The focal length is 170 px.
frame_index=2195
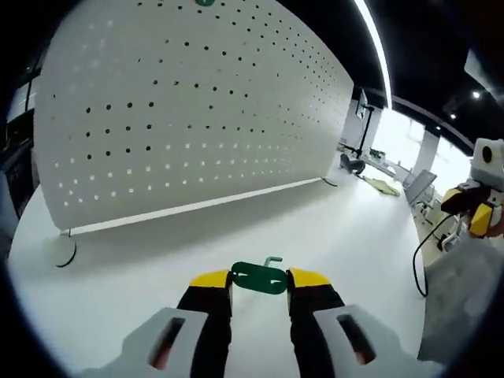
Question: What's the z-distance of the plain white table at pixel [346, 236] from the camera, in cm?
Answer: 27.5

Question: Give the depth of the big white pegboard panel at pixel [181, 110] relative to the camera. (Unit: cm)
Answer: 16.6

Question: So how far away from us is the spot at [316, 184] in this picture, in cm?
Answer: 48.6

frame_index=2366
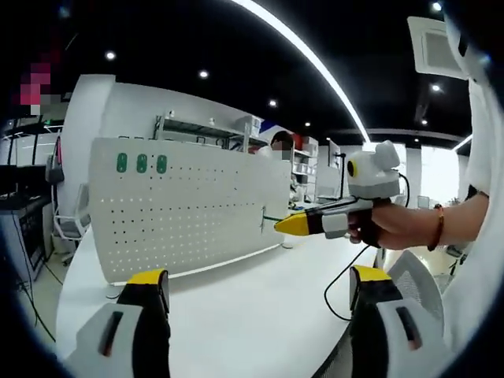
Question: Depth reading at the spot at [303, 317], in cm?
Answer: 28.3

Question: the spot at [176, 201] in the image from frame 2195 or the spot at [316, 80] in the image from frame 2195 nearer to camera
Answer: spot at [176, 201] in the image from frame 2195

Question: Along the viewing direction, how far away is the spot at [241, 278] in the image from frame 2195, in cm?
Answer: 10.8

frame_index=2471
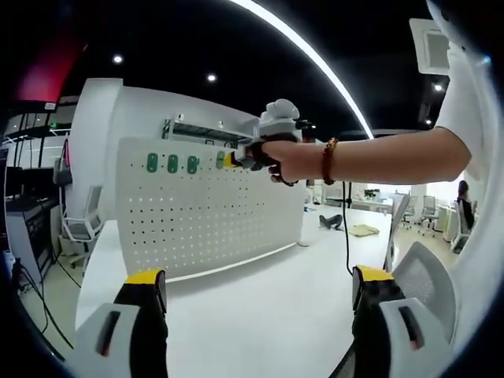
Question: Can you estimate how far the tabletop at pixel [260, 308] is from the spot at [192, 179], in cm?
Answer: 35.2

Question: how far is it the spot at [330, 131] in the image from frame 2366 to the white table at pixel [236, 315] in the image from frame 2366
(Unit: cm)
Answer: 579.0

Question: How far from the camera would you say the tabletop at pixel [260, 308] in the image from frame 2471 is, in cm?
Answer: 31.3

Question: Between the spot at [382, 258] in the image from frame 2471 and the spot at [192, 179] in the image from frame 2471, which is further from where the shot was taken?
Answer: spot at [382, 258] in the image from frame 2471

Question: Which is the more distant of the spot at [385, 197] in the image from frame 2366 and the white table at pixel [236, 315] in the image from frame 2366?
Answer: white table at pixel [236, 315] in the image from frame 2366

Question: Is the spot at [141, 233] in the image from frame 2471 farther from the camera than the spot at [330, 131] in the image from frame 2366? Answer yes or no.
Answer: No.

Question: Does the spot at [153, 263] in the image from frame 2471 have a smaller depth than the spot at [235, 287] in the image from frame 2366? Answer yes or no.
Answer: Yes.

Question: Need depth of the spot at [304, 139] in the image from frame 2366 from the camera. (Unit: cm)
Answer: 508.6

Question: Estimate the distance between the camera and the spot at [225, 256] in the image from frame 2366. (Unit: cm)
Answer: 51.9

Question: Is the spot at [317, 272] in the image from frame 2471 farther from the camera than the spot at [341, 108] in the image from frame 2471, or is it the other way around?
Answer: spot at [341, 108] in the image from frame 2471

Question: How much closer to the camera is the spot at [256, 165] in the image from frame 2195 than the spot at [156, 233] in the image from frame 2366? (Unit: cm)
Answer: 5.8

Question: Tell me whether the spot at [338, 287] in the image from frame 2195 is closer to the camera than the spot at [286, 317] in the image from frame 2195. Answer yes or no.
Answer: No.

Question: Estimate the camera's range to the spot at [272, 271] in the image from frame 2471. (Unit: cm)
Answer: 49.3

